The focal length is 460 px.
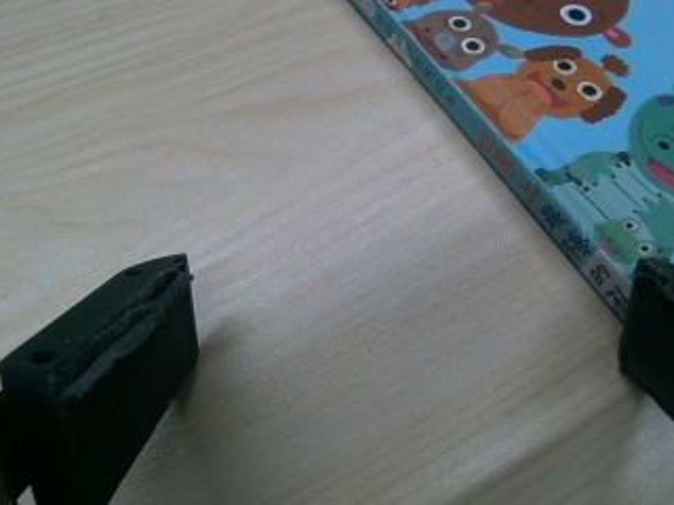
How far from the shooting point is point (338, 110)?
0.129m

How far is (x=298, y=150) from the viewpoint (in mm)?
124

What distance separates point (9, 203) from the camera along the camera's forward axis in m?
0.122

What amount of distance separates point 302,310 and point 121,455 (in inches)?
1.75

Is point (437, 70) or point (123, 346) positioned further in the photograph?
point (437, 70)

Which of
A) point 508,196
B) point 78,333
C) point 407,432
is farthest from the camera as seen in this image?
point 508,196

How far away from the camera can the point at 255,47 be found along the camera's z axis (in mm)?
143

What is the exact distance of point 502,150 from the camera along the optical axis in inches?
4.39

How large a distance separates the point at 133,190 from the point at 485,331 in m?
0.094

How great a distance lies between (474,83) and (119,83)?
0.339 feet

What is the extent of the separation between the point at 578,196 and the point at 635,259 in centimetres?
2.2

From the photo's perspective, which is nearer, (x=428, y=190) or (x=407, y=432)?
(x=407, y=432)

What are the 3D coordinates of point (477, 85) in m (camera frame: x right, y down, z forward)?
(0.038, -0.045, 0.120)

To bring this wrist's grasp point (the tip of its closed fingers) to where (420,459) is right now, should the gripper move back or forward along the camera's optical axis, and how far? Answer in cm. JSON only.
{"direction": "back", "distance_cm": 2.5}

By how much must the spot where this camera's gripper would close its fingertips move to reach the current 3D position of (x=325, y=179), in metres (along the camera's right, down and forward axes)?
(-0.020, -0.026, 0.006)

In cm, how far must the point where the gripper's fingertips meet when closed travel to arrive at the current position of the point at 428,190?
2.4

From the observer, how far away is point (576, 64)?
0.116 meters

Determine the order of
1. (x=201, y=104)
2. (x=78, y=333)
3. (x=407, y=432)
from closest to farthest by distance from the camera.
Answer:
(x=78, y=333) < (x=407, y=432) < (x=201, y=104)

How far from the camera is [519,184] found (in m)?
0.110

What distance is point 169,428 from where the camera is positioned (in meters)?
0.094

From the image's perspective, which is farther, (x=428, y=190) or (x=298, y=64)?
(x=298, y=64)

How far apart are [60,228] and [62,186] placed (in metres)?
0.013

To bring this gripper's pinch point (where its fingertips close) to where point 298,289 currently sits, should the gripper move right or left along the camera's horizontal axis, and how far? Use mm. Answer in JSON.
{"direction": "left", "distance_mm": 26}

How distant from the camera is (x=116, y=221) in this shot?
117 mm

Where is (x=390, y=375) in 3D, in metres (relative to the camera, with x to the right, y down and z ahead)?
(0.011, 0.026, 0.096)

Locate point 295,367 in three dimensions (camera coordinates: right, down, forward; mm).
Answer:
(-9, 24, 98)

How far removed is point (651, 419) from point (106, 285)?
0.106 metres
